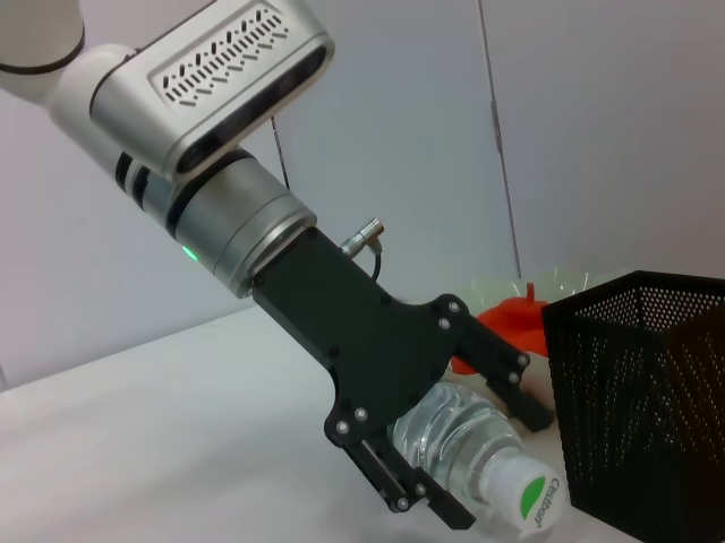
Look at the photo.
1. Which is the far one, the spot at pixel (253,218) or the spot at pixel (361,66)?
Between the spot at pixel (253,218) and the spot at pixel (361,66), the greater distance from the camera belongs to the spot at pixel (361,66).
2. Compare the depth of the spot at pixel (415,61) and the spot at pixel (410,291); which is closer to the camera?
When the spot at pixel (415,61) and the spot at pixel (410,291) are compared by distance to the camera, the closer is the spot at pixel (415,61).
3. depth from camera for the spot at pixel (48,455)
The distance from the camera to the spot at pixel (48,455) is 56.9 cm.
